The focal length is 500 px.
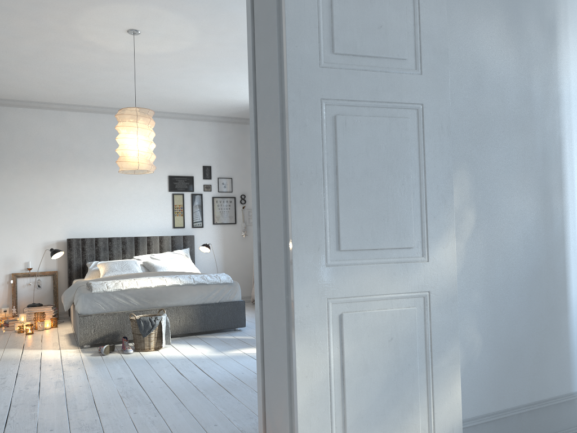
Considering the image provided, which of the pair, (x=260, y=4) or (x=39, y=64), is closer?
(x=260, y=4)

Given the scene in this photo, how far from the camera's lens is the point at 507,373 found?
2287mm

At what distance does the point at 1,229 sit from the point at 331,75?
5.89 metres

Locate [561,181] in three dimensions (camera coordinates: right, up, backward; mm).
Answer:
(1361, 218, -2490)

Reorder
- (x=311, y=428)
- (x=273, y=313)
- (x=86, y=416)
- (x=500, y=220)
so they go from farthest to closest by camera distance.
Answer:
(x=86, y=416) > (x=500, y=220) > (x=273, y=313) > (x=311, y=428)

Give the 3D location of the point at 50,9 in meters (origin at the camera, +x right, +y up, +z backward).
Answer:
(-1.85, 1.69, -3.90)

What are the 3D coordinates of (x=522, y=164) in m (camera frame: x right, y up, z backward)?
(1.11, 0.29, -2.37)

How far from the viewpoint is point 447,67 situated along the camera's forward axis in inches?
77.0

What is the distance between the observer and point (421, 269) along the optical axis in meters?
1.90

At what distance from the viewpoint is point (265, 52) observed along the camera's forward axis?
76.4 inches

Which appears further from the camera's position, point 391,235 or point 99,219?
point 99,219

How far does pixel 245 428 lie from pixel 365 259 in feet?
4.31

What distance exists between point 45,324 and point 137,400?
128 inches

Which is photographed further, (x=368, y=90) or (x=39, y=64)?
(x=39, y=64)

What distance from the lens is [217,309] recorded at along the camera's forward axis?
205 inches

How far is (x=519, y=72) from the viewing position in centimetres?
238

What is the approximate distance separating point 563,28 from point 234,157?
18.4 ft

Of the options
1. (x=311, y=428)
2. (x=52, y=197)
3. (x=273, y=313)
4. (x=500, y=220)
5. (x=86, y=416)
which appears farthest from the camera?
(x=52, y=197)

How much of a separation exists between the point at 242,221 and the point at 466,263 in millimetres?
5705

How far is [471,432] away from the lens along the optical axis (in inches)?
85.1

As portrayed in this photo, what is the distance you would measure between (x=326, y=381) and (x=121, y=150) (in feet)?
10.1

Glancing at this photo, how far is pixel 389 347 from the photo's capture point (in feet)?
6.06

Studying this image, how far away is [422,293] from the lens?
6.22ft
